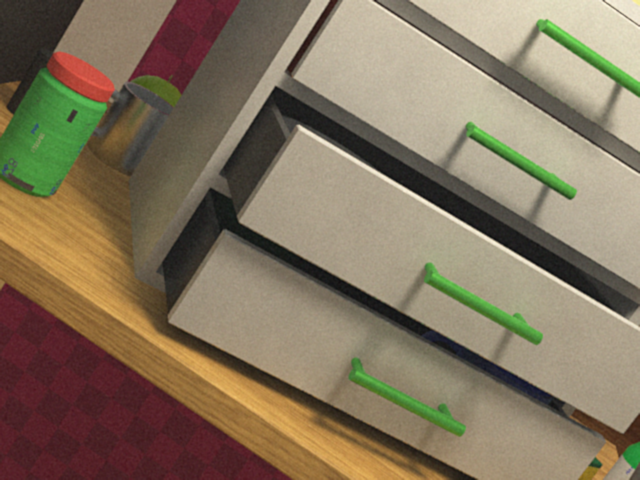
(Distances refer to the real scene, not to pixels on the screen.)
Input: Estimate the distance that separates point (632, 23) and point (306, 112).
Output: 315 mm
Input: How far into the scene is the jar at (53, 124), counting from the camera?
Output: 1033 mm
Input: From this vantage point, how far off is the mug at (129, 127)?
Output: 1260 mm
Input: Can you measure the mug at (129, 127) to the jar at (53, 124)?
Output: 229 mm
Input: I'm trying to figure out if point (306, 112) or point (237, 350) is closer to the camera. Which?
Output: point (237, 350)
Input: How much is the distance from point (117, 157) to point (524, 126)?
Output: 448 mm
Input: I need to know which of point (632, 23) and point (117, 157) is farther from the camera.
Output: point (117, 157)
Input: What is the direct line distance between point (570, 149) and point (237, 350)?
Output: 331 mm
